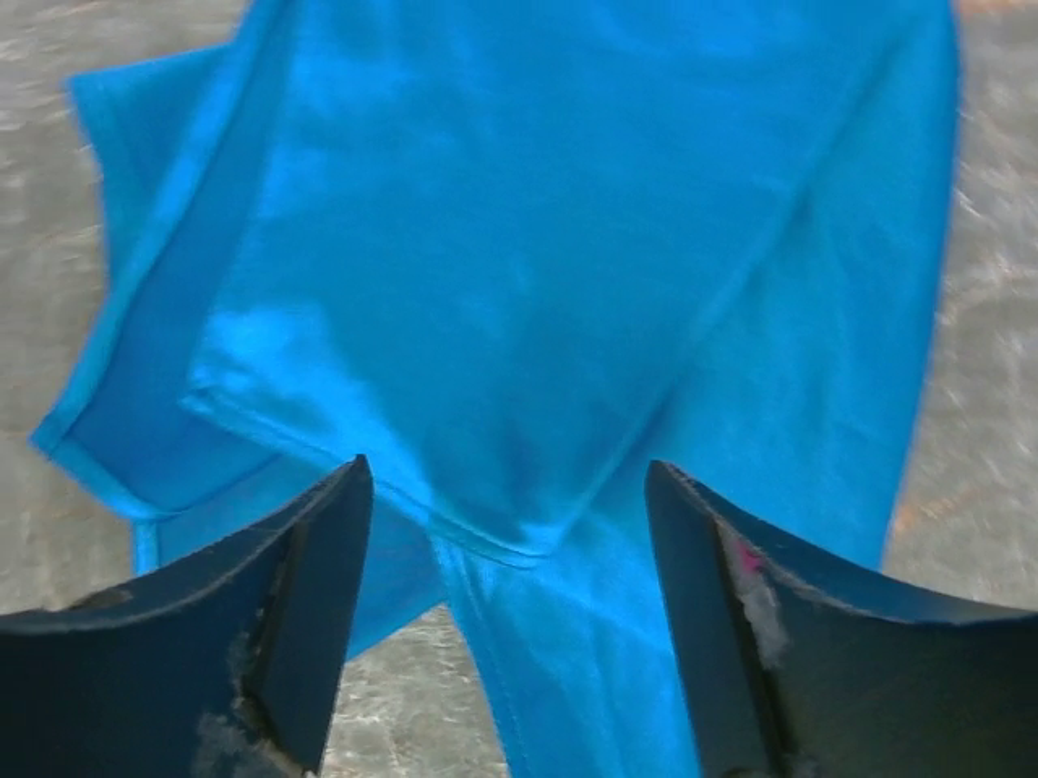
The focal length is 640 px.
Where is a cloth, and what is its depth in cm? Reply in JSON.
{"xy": [521, 252], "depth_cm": 19.6}
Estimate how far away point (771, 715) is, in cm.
7.8
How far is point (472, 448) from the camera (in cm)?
19.0
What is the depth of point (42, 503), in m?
0.22
